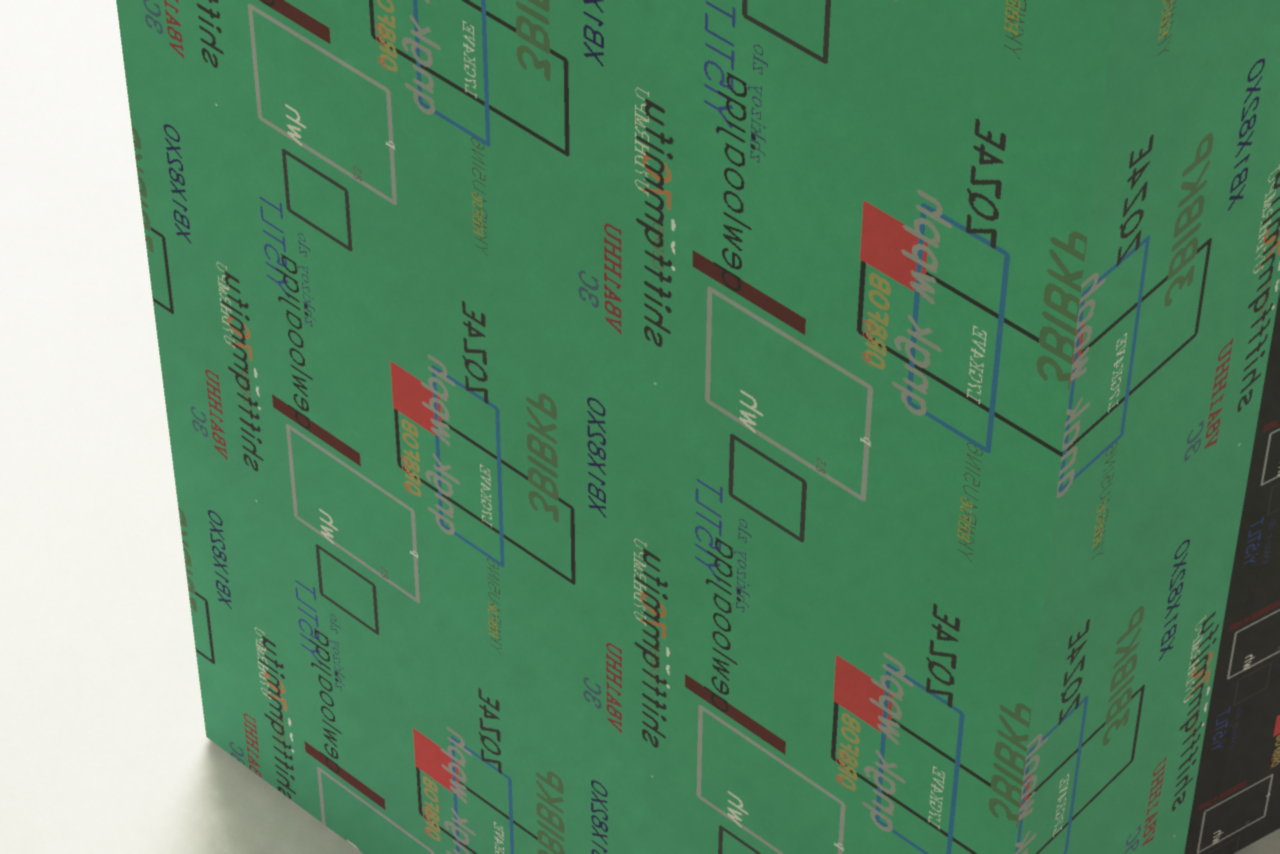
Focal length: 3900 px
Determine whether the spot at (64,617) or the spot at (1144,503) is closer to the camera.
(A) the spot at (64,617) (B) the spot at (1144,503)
B

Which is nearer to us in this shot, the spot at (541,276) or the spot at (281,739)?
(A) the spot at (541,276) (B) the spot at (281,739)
A

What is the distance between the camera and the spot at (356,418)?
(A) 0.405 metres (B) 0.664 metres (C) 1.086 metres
B

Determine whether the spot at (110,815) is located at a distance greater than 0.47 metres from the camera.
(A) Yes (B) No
A

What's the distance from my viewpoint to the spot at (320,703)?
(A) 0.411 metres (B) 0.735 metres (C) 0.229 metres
B

